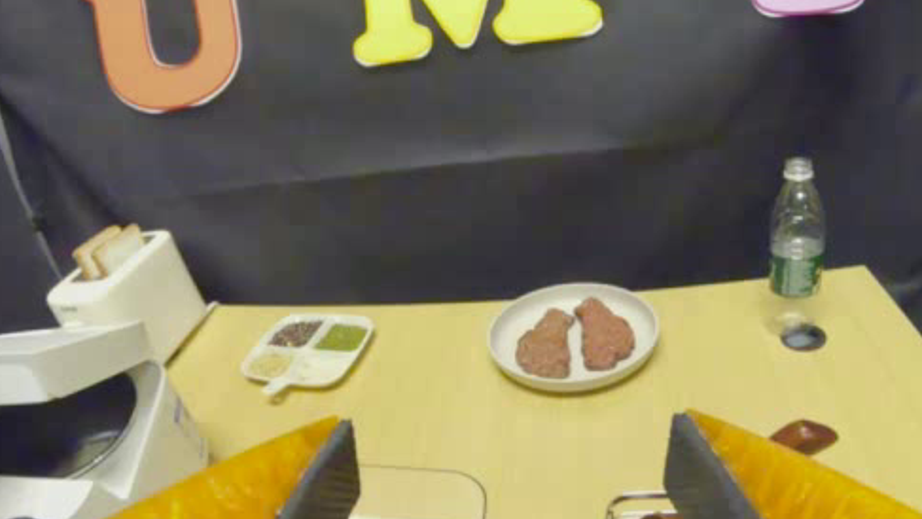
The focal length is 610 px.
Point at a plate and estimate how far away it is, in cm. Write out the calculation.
Pixel: (565, 296)
Edges: (489, 338), (657, 338)
Size in pixels = 657 - 489 = 168 px
True size ~ 20.5 cm
Distance from the camera = focal length * true size / size in pixels = 610 * 20.5 / 168 = 74.4 cm
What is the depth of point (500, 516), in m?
0.47
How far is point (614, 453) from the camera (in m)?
0.52
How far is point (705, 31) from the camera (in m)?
0.80
